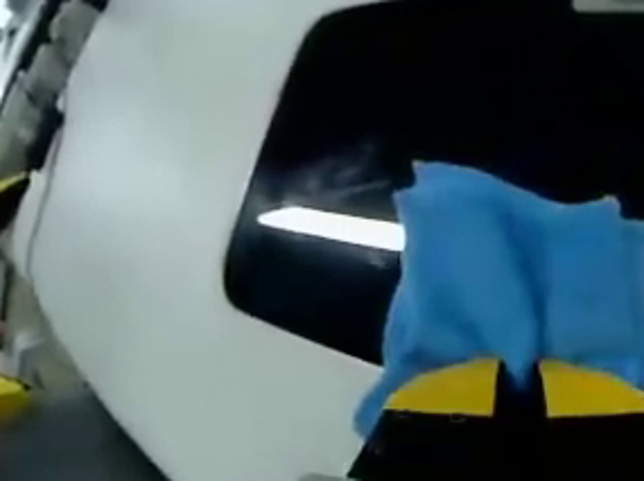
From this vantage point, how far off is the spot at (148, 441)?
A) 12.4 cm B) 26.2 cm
B)
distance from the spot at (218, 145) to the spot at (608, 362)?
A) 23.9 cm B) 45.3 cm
A)
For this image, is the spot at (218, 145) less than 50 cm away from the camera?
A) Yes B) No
A)
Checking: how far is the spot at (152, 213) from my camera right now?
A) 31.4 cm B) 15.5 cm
A)
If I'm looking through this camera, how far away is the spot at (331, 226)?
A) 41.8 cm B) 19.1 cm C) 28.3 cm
B)
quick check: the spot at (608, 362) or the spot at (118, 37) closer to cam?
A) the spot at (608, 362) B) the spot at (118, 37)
A)
